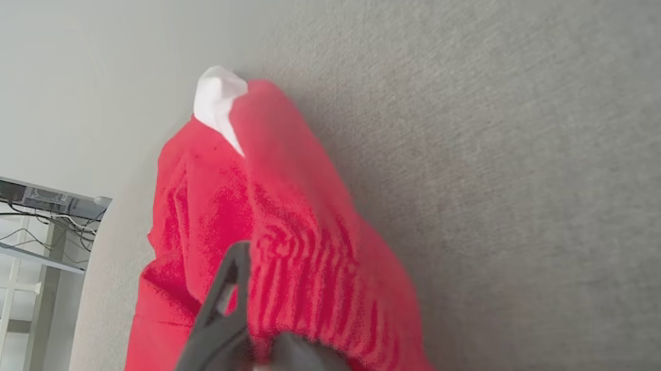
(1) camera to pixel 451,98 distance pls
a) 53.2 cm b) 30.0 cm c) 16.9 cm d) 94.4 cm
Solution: c
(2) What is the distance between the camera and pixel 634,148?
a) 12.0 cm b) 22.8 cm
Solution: a
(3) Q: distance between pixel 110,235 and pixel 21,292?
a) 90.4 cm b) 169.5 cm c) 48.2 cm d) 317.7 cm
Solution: b
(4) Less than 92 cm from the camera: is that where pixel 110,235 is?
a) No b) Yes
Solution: b
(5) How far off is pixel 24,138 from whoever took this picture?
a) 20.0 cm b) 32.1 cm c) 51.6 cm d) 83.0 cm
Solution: d
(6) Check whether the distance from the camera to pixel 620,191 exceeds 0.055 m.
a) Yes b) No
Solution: a
